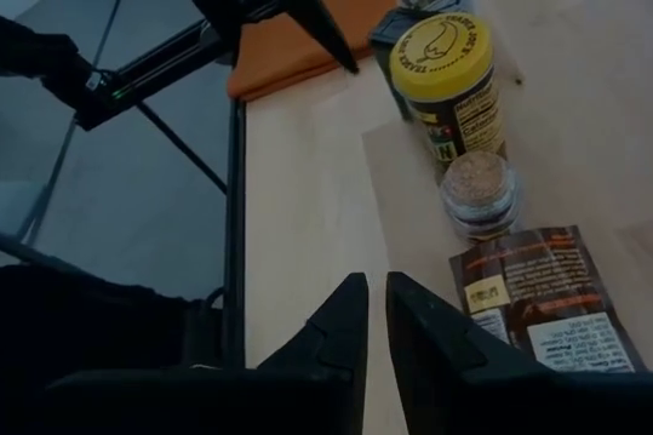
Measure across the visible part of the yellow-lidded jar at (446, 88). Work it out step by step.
Physical span ≈ 4.4 cm
Opposite edges: (404, 95), (494, 82)
Span in pixels = √((494 − 404)² + (95 − 82)²) = 91 px
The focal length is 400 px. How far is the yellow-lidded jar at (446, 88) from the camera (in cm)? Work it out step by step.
Depth = focal length × physical span ÷ span in pixels = 400 × 4.4 ÷ 91 = 19.3 cm
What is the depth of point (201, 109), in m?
1.87
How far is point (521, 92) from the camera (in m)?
0.29
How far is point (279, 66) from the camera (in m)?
0.41
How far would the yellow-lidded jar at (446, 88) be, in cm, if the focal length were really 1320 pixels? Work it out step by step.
Depth = focal length × physical span ÷ span in pixels = 1320 × 4.4 ÷ 91 = 63.8 cm
